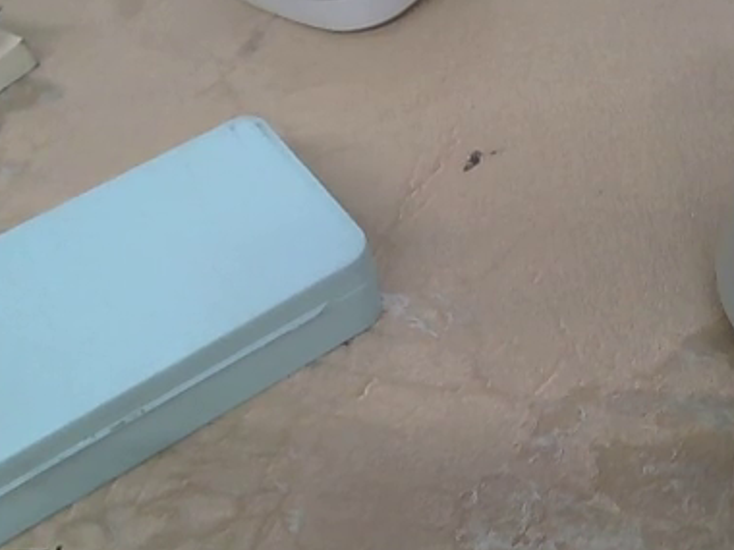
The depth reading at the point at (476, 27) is 10 inches.
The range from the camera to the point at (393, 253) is 8 inches.
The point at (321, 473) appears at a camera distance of 6 inches.
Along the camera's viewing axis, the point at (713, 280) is 7 inches out.
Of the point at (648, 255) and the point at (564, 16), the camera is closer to the point at (648, 255).
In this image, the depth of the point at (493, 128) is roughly 9 inches.
